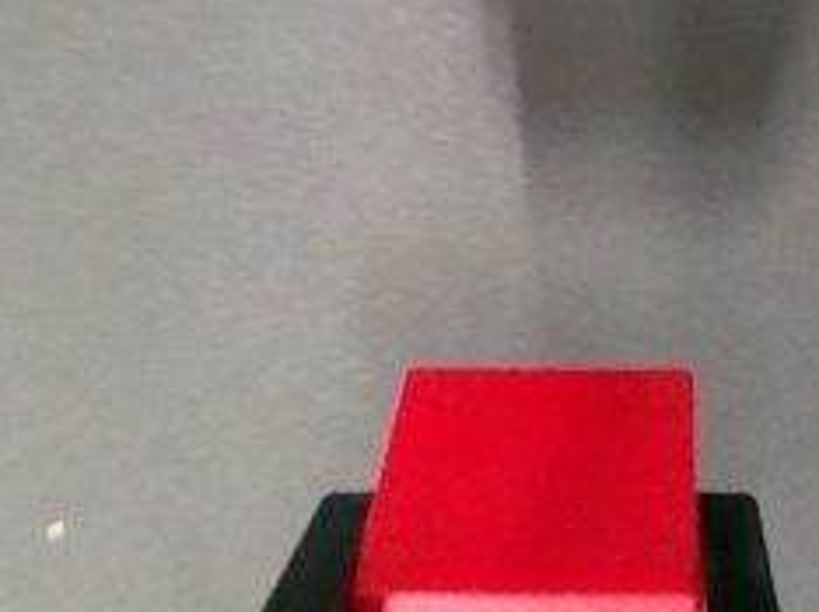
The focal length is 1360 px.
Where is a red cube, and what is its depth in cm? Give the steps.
Pixel: (530, 578)
Endpoints: (358, 587), (701, 587)
Size in the image = 701 − 358 = 343 px
True size ≈ 3.3 cm
Depth = focal length × true size ÷ size in the image = 1360 × 3.3 ÷ 343 = 13.1 cm
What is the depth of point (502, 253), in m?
0.208
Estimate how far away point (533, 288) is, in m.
0.211
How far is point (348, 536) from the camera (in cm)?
14.8
